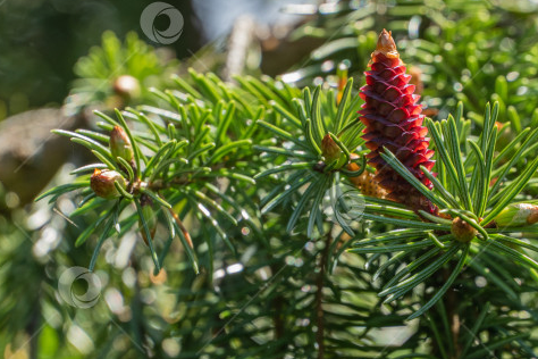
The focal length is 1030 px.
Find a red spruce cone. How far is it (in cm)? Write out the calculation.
Location: (395, 125)
Endpoints: (384, 30), (411, 207)
Apparent size = √((411 - 384)² + (207 - 30)²) = 179 px
Actual size ≈ 4.3 cm
Distance = focal length · actual size / apparent size = 1030 · 4.3 / 179 = 24.7 cm
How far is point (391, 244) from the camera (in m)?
0.244
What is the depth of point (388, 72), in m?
0.248
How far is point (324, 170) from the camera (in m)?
0.259
